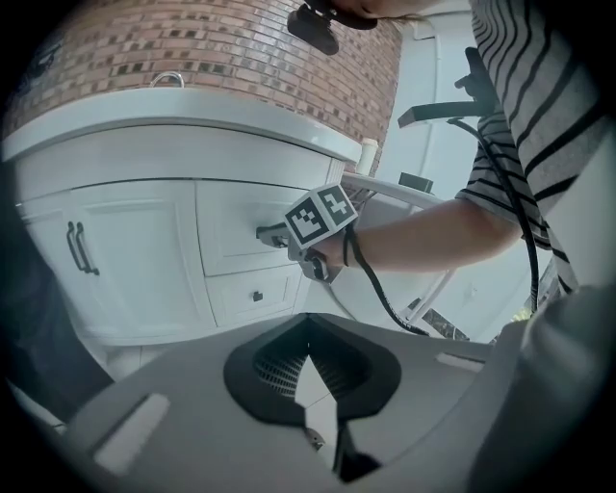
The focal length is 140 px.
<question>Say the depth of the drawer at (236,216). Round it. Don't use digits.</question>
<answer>Eleven inches</answer>
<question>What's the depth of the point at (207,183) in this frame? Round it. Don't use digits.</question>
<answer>Nine inches</answer>
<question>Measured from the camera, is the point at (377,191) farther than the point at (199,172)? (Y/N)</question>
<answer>Y</answer>
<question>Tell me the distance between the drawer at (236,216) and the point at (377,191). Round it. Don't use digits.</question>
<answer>Twenty-three inches</answer>
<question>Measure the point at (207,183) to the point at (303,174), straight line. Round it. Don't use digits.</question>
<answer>Eight inches</answer>
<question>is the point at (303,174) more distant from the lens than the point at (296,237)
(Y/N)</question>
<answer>Y</answer>
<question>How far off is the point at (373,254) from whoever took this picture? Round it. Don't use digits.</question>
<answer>Eight inches</answer>
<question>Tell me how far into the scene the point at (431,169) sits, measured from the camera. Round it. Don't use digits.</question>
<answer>Twenty-nine inches</answer>
